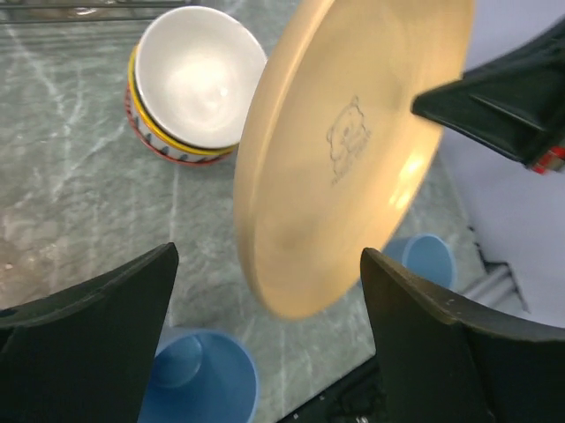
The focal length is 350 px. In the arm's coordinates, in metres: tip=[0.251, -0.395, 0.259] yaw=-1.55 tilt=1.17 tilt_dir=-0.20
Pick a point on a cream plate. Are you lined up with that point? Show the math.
Cream plate: at (336, 154)
Spot straight below the gripper: (263, 255)
Error right in the picture ≈ 0.043 m
Error up in the picture ≈ 0.058 m
Picture right, in the arm's axes = (cos(yaw), sin(yaw)) = (cos(-1.55), sin(-1.55)) = (0.021, -1.000)
Picture up, in the arm's axes = (-sin(yaw), cos(yaw)) = (1.000, 0.021)
Move = error right × picture right + error up × picture up = 0.043 × (0.021, -1.000) + 0.058 × (1.000, 0.021) = (0.059, -0.042) m
Target = tip + move = (0.251, -0.395) + (0.059, -0.042) = (0.310, -0.437) m
Length of the move = √(0.059² + (-0.042)²) = 0.072 m
Lined up (within 0.02 m)? 0.072 ≥ 0.02, so no
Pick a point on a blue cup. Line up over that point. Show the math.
Blue cup: at (205, 376)
Spot straight below the gripper: (263, 255)
Error right in the picture ≈ 0.036 m (measured parallel to the ground, though from here the point appears left of the landing spot)
Error up in the picture ≈ -0.094 m
Picture right, in the arm's axes = (cos(yaw), sin(yaw)) = (cos(-1.55), sin(-1.55)) = (0.021, -1.000)
Picture up, in the arm's axes = (-sin(yaw), cos(yaw)) = (1.000, 0.021)
Move = error right × picture right + error up × picture up = 0.036 × (0.021, -1.000) + (-0.094) × (1.000, 0.021) = (-0.093, -0.038) m
Target = tip + move = (0.251, -0.395) + (-0.093, -0.038) = (0.158, -0.433) m
Length of the move = √((-0.093)² + (-0.038)²) = 0.100 m
Lined up to begin with (within 0.02 m)? 0.100 ≥ 0.02, so no
